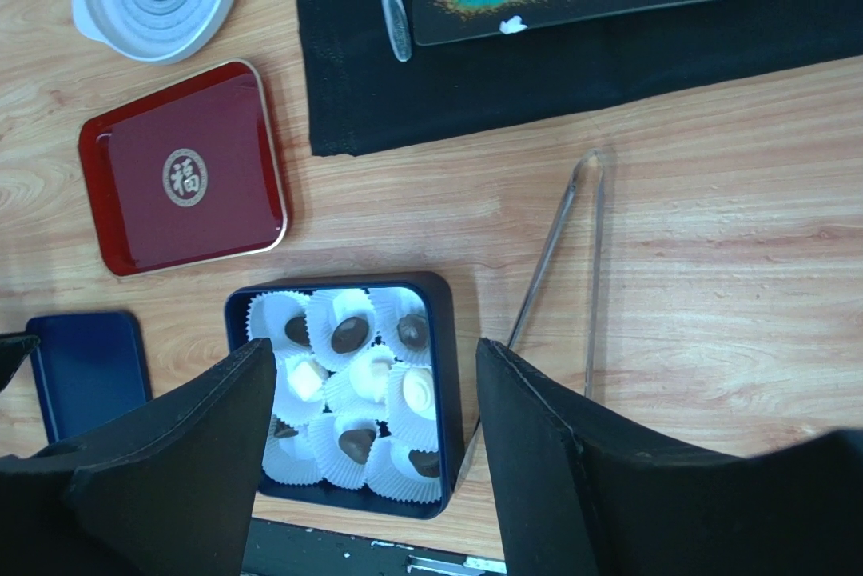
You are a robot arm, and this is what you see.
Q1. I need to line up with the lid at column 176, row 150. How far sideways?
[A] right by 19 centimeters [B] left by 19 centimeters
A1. B

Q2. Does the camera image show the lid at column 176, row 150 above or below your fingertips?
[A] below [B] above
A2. B

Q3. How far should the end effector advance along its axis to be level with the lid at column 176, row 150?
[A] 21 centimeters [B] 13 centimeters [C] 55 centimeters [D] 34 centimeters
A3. D

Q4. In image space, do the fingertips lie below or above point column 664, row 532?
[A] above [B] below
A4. A

